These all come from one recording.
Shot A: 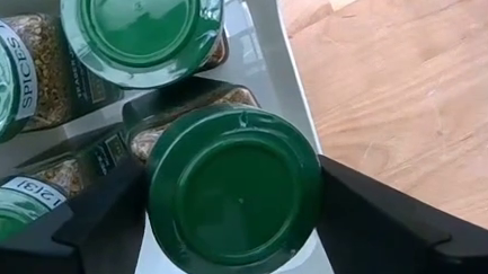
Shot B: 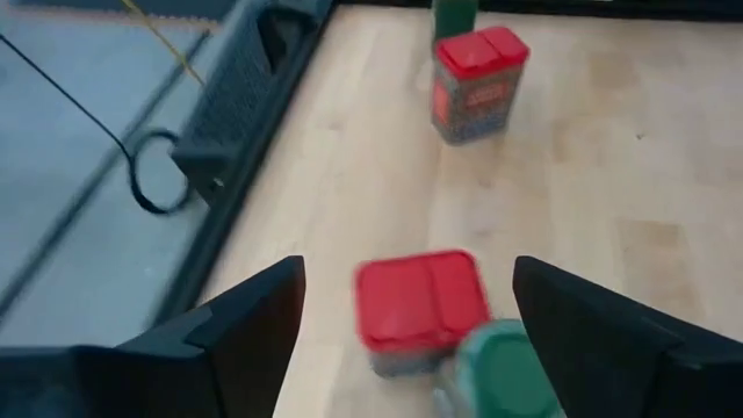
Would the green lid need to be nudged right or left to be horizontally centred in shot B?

left

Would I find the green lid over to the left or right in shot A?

left

